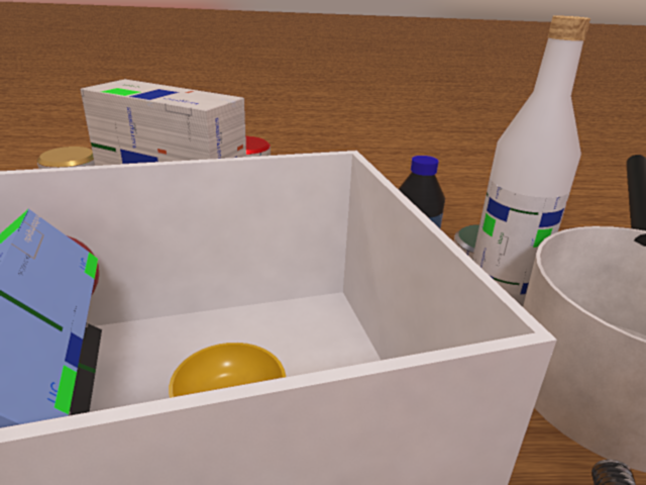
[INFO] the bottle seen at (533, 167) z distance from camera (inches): 17.8
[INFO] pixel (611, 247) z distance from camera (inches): 19.6
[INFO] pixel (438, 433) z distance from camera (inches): 10.2
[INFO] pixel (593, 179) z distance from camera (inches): 37.0
